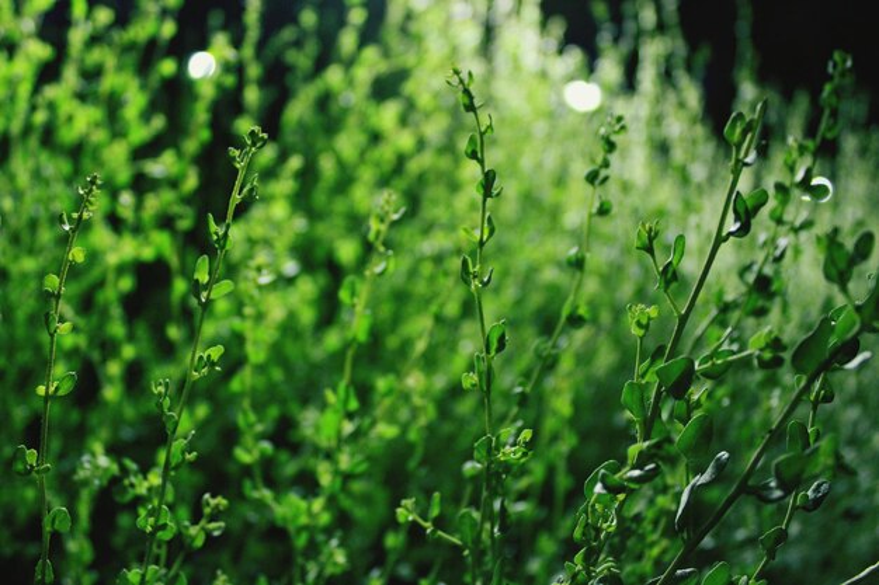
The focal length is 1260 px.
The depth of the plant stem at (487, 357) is 37.7 centimetres.
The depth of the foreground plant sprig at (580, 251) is 44.6 centimetres.
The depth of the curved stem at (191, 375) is 37.2 centimetres.
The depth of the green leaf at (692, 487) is 33.9 centimetres.
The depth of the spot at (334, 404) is 46.0 centimetres.
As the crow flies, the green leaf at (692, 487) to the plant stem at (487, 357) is 7.4 centimetres.
